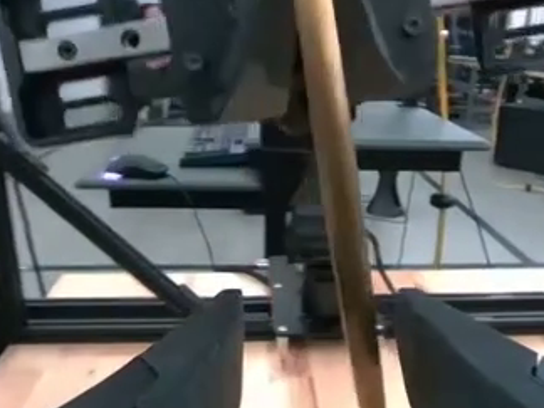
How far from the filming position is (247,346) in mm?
608

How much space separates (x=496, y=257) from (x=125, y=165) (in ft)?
8.188

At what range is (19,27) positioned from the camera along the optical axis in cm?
17.2

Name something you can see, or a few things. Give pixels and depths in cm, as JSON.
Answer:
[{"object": "spoon", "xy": [341, 229], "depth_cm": 10.2}]

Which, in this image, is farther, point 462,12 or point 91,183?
point 91,183

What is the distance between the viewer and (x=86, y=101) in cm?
18.0

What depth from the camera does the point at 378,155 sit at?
1013 mm

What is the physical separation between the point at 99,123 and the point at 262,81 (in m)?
0.069

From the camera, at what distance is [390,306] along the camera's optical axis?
65.0 cm

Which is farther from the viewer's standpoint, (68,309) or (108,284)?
(108,284)

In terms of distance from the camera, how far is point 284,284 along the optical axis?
68.7cm

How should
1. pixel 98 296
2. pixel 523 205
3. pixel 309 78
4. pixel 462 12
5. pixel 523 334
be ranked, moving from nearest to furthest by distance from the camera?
pixel 309 78, pixel 462 12, pixel 523 334, pixel 98 296, pixel 523 205

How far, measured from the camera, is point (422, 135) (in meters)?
1.058

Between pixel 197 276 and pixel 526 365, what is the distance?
722 mm

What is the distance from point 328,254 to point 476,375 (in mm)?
518

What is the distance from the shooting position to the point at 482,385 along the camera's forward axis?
0.074 m

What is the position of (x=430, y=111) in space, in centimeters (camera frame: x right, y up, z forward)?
(38.6, 22.4, 132.7)

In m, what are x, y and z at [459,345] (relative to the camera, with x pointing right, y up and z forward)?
(0.028, -0.021, 0.081)
